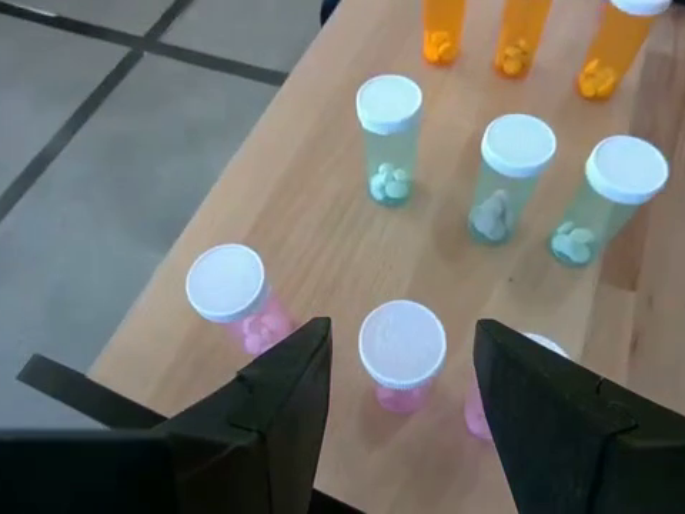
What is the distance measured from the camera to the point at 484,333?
9.8cm

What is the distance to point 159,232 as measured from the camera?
144.7 centimetres

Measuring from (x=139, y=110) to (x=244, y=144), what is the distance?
5.427 feet

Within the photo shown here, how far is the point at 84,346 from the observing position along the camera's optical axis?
1300 millimetres

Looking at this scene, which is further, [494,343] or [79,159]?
[79,159]

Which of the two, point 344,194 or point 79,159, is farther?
point 79,159

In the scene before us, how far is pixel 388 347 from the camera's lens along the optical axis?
5.40 inches

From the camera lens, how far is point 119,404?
173 millimetres

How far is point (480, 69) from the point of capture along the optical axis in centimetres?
26.9

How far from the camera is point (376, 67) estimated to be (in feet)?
0.914

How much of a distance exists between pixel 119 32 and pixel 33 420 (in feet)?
4.949

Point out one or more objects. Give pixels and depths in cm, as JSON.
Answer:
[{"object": "pink bottle", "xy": [401, 350], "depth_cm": 13.6}]

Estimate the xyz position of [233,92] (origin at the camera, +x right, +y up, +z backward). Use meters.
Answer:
(-0.392, 0.595, -1.695)

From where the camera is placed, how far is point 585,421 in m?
0.062

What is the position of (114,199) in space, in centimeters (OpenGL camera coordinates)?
(-72.8, 18.5, -152.3)

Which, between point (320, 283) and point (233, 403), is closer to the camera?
point (233, 403)

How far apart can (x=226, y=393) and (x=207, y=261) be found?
96 mm

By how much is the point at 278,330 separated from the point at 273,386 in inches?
4.79
